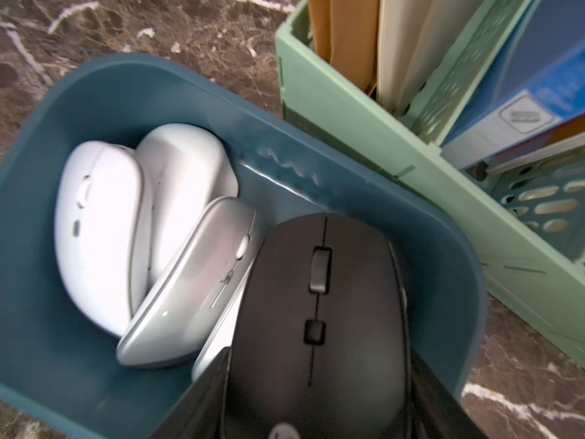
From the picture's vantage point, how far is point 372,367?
0.066m

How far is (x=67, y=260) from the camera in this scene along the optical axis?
5.78 inches

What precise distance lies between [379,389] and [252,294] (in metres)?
0.044

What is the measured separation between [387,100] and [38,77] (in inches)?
10.21

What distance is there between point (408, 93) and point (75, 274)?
0.753 ft

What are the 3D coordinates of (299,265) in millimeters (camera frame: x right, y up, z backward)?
(3, -14, -81)

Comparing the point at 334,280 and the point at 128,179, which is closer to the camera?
the point at 334,280

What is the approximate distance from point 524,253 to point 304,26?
0.464 ft

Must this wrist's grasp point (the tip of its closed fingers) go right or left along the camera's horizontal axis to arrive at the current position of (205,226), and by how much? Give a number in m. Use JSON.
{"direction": "left", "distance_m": 0.056}

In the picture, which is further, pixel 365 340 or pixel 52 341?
pixel 52 341

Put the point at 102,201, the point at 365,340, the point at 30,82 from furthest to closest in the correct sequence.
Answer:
1. the point at 30,82
2. the point at 102,201
3. the point at 365,340

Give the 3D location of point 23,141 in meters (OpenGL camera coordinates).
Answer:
(-0.127, 0.035, -0.127)

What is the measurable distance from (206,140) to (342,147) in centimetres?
8.8

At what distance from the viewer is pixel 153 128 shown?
0.176 metres

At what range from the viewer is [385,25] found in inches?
4.70

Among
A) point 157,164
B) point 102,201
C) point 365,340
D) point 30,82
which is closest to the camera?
point 365,340

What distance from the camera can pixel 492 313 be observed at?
0.183 meters

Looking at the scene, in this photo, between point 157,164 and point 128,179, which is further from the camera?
point 157,164

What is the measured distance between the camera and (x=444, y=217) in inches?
4.80

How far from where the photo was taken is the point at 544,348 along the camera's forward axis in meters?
0.181

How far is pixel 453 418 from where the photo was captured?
5.8 centimetres

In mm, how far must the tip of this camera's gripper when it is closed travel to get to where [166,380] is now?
118

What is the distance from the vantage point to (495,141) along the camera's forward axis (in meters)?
0.102

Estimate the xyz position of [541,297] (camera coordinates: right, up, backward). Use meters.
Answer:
(0.146, -0.042, -0.132)

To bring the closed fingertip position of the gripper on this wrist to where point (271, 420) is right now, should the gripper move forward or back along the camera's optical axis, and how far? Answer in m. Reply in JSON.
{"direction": "back", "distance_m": 0.031}

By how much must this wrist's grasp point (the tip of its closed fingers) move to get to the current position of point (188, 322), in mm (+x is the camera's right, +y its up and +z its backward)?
(-68, -5, -54)

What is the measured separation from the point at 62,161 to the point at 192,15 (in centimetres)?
14.4
